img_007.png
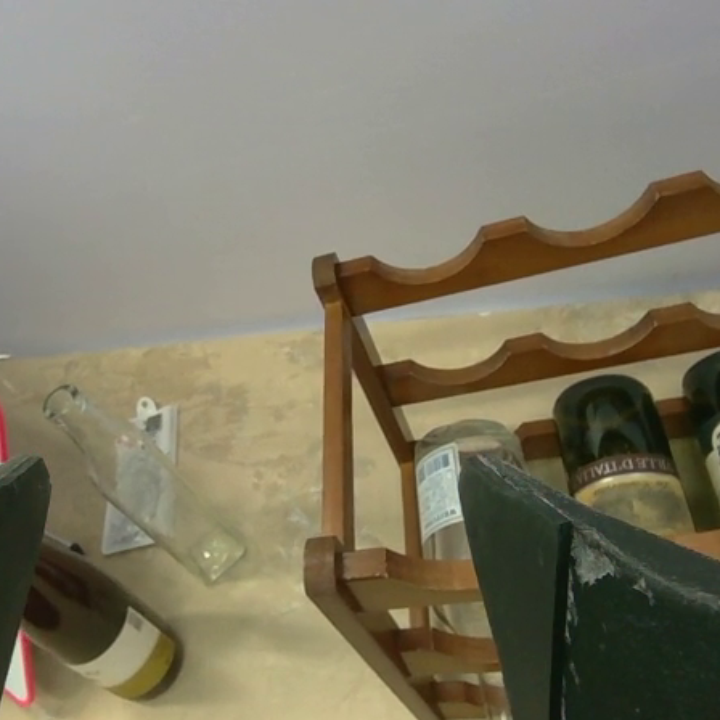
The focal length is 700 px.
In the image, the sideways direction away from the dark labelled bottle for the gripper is left.
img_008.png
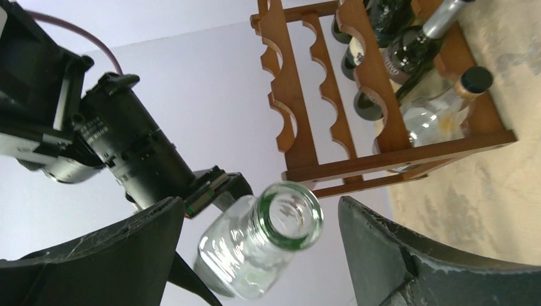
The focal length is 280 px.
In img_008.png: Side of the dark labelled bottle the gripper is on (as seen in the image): left
